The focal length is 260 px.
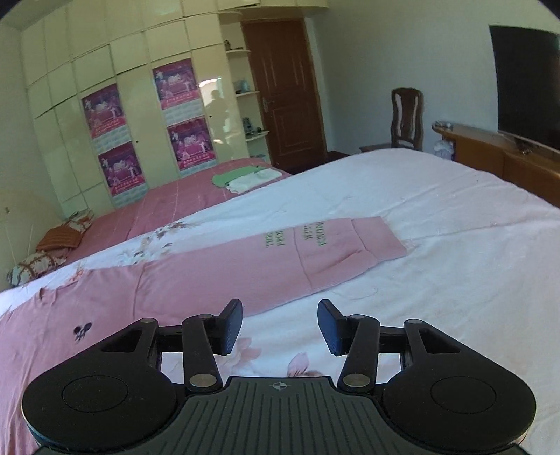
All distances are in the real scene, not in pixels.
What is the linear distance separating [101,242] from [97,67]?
65.64 inches

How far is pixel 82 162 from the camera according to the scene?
1839mm

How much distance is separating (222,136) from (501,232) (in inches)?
95.99

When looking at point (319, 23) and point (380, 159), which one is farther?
point (319, 23)

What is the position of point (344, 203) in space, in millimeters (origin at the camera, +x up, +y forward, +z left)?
(64, 408, -103)

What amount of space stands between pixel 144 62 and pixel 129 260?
2306 millimetres

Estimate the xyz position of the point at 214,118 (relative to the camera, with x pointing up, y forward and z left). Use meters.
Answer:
(1.173, 2.214, 0.616)

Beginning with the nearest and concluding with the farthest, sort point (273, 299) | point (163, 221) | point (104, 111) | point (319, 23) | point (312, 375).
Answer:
point (312, 375) → point (273, 299) → point (163, 221) → point (104, 111) → point (319, 23)

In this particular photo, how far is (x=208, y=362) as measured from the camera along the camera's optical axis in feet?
0.215

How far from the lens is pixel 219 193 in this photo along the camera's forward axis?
138.4cm

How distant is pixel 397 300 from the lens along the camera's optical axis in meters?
0.230

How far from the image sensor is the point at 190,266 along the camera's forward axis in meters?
0.354

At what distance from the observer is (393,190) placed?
41.5 centimetres

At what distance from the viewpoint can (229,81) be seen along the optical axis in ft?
6.920

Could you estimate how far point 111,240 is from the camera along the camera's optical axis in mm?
1340

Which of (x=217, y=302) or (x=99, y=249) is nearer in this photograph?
(x=217, y=302)

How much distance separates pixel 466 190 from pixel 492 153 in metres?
1.187

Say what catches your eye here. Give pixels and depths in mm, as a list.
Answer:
- bedspread (455, 280): 229 mm
